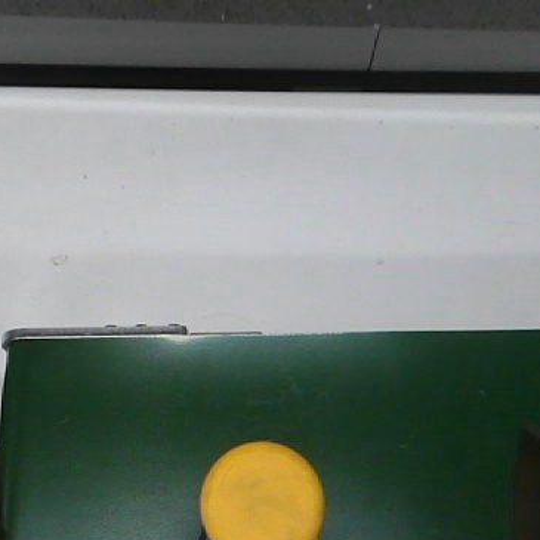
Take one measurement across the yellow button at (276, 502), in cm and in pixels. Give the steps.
True span ≈ 3.9 cm
Endpoints: (201, 515), (322, 495)
Span in pixels = √((322 − 201)² + (515 − 495)²) = 123 px
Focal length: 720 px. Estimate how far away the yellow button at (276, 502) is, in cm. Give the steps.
Distance = focal length × true span / span in pixels = 720 × 3.9 / 123 = 22.8 cm
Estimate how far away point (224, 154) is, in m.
0.435
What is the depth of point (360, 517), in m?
0.289
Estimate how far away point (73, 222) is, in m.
0.413
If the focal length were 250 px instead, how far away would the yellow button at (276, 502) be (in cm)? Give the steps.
Distance = focal length × true span / span in pixels = 250 × 3.9 / 123 = 7.9 cm
